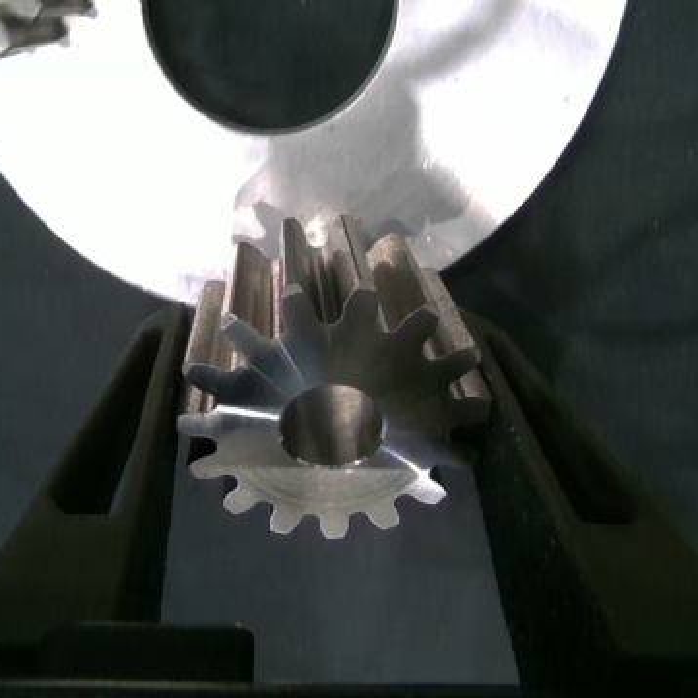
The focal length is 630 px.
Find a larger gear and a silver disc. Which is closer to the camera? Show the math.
Larger gear: pixel (324, 419), depth: about 10.2 cm
Silver disc: pixel (285, 194), depth: about 14.1 cm
Compare the depths: 10.2 < 14.1
Answer: larger gear
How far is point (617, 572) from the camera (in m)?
0.072
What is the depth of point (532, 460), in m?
0.086
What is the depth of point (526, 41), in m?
0.126
